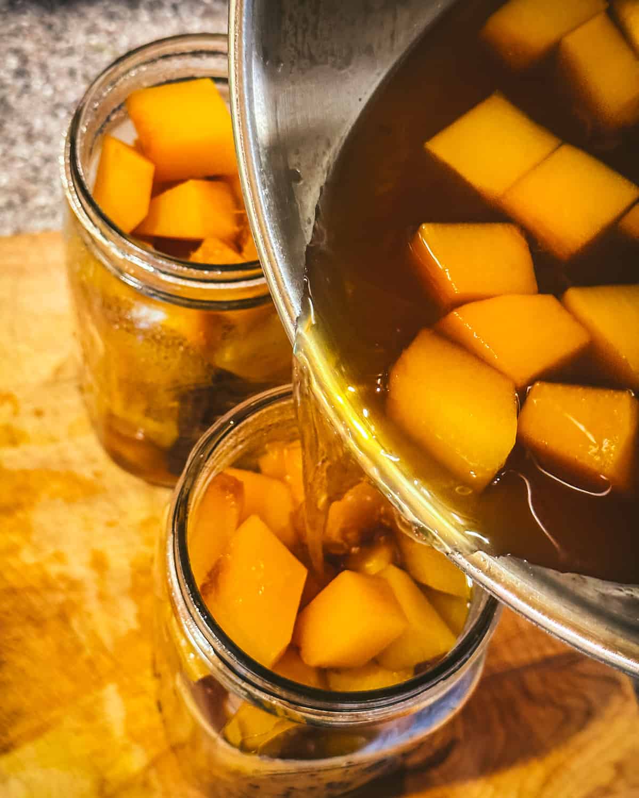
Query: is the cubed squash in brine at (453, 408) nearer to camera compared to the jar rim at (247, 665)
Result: yes
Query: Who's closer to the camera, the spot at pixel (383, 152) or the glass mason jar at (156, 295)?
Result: spot at pixel (383, 152)
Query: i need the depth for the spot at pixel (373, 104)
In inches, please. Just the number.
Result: 12.9
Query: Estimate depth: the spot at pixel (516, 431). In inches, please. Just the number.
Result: 11.5
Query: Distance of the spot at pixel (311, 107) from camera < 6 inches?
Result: no
